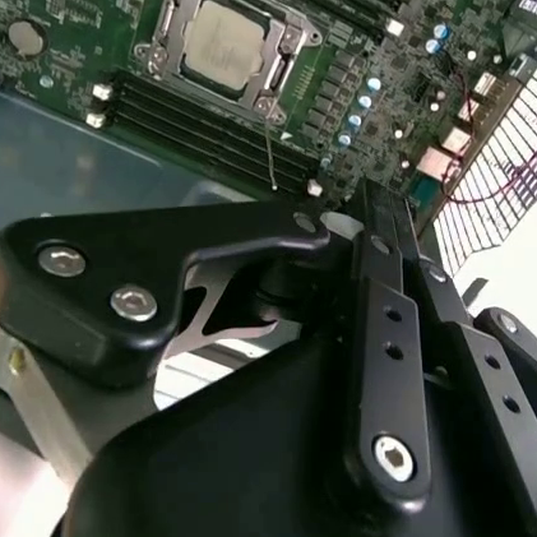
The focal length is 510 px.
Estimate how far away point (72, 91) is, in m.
0.330
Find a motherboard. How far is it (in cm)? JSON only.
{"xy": [285, 68], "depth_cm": 31.3}
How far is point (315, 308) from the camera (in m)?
0.114
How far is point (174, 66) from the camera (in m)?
0.314
